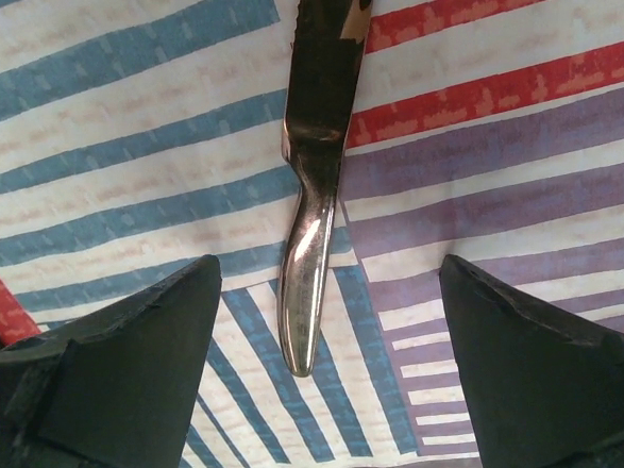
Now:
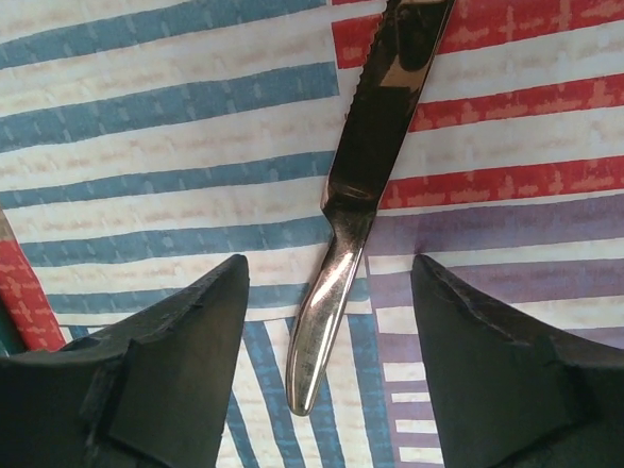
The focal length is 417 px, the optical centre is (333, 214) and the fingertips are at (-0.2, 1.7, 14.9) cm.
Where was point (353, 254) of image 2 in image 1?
[326, 203]
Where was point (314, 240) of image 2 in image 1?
[282, 194]
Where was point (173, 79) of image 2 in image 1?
[88, 31]
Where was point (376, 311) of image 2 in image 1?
[362, 261]
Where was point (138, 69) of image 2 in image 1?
[45, 25]
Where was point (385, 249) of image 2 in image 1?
[360, 192]
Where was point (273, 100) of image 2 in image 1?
[207, 39]
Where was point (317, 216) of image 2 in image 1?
[281, 166]
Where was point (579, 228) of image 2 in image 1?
[570, 136]
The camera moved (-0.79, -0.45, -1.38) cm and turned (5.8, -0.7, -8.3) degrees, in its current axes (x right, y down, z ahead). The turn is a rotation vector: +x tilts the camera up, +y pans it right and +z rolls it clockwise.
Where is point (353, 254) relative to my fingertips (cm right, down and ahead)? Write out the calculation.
Same point in image 1: (326, 203)
Lens distortion: small
Without the rotation = (326, 203) rotated by (-5.8, 0.7, 8.3) degrees = (330, 245)
Shift in x = 330 - 353 = -23 px
Pixels from centre = 330 - 333 = -3 px
Depth = (focal length · move right - pixels from centre · move ahead) / shift = (417 · (-0.79) - (-3) · (-1.38)) / (-23) = (-329.43 - 4.14) / (-23) = -333.57 / (-23) = 14.5 cm
Right of the camera = (x - centre x) · depth / focal length = (353 - 333) · 14.5 / 417 = 0.7 cm
Down from the camera = (y - centre y) · depth / focal length = (254 - 214) · 14.5 / 417 = 1.4 cm
From the fingertips = (right, down, depth) - fingertips = (0.7, 1.4, 14.5) - (-0.2, 1.7, 14.9) = (0.9, -0.3, -0.4) cm
Between the fingers? yes
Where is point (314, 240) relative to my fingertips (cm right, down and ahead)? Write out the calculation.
Same point in image 1: (282, 194)
Lens distortion: small
Without the rotation = (282, 194) rotated by (-5.8, 0.7, 8.3) degrees = (288, 229)
Shift in x = 288 - 314 = -26 px
Pixels from centre = 288 - 333 = -45 px
Depth = (focal length · move right - pixels from centre · move ahead) / shift = (417 · (-0.79) - (-45) · (-1.38)) / (-26) = (-329.43 - 62.1) / (-26) = -391.53 / (-26) = 15.1 cm
Right of the camera = (x - centre x) · depth / focal length = (314 - 333) · 15.1 / 417 = -0.7 cm
Down from the camera = (y - centre y) · depth / focal length = (240 - 214) · 15.1 / 417 = 0.9 cm
From the fingertips = (right, down, depth) - fingertips = (-0.7, 0.9, 15.1) - (-0.2, 1.7, 14.9) = (-0.5, -0.8, 0.2) cm
Between the fingers? maybe
